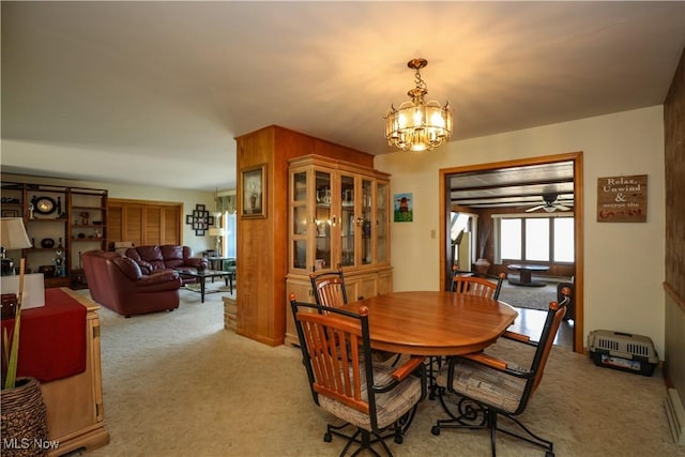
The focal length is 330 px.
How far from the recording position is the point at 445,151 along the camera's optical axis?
4121 mm

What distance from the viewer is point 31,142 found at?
167 inches

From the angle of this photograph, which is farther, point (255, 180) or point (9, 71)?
point (255, 180)

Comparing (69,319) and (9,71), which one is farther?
(9,71)

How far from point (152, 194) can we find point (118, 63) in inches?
285

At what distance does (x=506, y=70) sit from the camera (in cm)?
228

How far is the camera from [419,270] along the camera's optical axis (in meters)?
4.31

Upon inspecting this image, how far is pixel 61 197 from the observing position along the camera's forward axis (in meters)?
7.09

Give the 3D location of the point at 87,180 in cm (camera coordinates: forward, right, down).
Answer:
(741, -577, -109)

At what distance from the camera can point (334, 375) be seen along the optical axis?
1.54 metres

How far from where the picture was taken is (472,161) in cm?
391

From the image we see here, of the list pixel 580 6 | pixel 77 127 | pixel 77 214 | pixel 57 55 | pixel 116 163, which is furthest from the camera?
pixel 77 214

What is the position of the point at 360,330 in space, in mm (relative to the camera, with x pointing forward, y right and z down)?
(1379, 74, 428)

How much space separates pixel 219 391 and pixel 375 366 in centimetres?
135

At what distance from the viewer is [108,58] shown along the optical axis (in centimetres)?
215

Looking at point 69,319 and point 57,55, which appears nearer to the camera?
point 69,319

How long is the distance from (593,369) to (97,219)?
931 cm

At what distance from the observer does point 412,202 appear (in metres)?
4.39

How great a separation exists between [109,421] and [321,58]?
8.92ft

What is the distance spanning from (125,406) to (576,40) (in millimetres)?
3745

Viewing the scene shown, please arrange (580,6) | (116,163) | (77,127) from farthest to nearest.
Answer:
(116,163)
(77,127)
(580,6)

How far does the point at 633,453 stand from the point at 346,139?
3570 millimetres

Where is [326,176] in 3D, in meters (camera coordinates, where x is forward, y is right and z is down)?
(3.58, -0.17, -0.57)
